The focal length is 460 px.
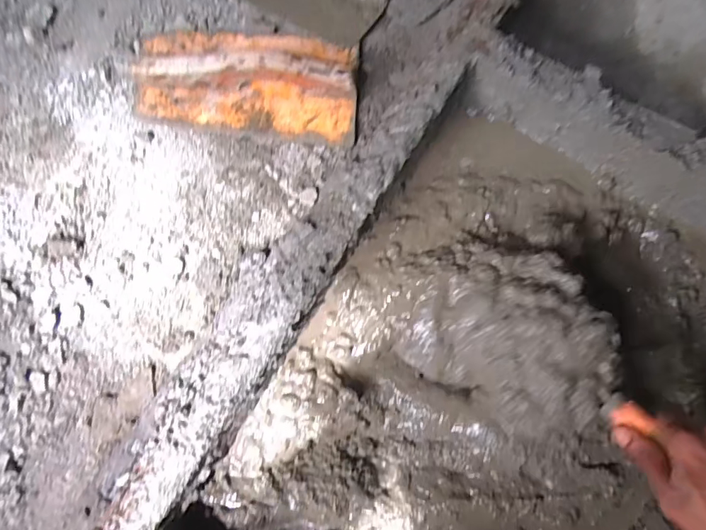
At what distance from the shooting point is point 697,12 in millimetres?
624

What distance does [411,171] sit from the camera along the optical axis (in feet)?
1.72

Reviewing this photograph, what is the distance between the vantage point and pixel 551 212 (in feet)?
1.69

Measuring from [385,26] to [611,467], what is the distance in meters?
0.57

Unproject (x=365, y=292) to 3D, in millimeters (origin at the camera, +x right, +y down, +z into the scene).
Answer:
(13, 29, 478)

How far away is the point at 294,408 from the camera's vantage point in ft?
1.54

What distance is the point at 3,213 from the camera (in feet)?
1.82

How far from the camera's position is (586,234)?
505 mm

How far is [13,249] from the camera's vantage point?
1.778 feet

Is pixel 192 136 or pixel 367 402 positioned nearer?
pixel 367 402

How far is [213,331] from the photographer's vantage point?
508 millimetres

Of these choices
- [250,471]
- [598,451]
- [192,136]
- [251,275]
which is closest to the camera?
[598,451]

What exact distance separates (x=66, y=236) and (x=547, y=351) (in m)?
0.55

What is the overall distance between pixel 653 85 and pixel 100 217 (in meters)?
0.72

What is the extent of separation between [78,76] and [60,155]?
0.368 ft

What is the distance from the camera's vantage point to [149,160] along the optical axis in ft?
1.87

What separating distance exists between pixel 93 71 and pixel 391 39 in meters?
0.39

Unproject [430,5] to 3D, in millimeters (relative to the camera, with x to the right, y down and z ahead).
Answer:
(104, -348, 611)

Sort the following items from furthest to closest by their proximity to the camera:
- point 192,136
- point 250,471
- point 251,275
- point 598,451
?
point 192,136 > point 251,275 > point 250,471 > point 598,451

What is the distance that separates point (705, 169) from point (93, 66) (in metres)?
0.73

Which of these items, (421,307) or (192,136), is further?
(192,136)

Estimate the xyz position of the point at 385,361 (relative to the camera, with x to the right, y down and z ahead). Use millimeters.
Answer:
(35, 104, 494)

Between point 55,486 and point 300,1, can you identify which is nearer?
point 55,486
